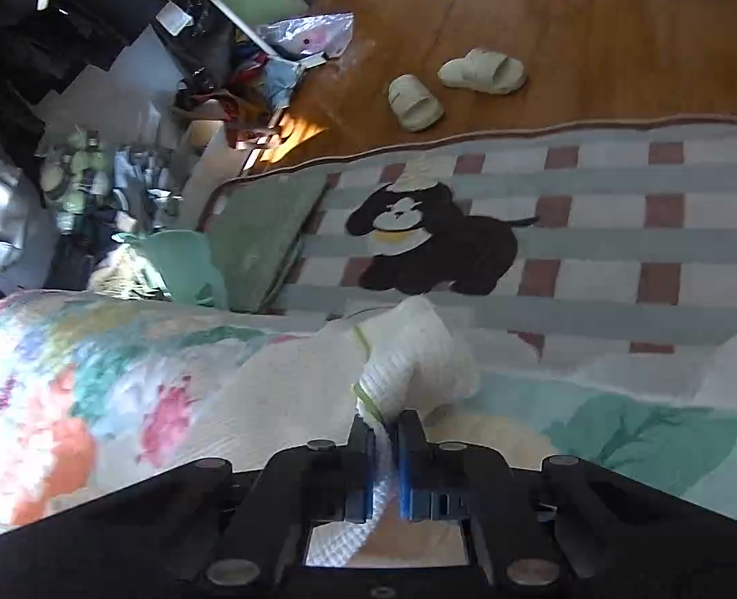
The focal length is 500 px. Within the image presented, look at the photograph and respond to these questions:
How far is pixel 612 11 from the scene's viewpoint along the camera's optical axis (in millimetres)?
1001

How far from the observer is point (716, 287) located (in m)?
0.59

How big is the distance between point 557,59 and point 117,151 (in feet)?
3.96

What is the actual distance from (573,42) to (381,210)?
2.037ft

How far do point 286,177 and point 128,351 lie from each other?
3.757ft

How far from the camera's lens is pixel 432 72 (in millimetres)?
1264

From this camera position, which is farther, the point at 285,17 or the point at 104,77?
the point at 285,17

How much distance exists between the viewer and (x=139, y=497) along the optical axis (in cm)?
7.5

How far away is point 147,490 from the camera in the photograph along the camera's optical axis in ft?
0.25

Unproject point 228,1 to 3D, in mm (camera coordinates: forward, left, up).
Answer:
(1564, 509, 1081)

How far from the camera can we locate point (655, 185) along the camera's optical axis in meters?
0.72

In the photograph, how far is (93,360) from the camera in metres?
0.29

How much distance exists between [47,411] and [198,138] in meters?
1.36

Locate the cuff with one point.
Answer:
(415, 355)

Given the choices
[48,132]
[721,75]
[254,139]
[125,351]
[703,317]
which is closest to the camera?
[125,351]

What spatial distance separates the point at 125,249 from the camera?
3.976 feet

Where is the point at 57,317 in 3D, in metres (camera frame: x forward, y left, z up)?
(0.412, 0.291, -0.015)

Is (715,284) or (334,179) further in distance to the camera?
(334,179)
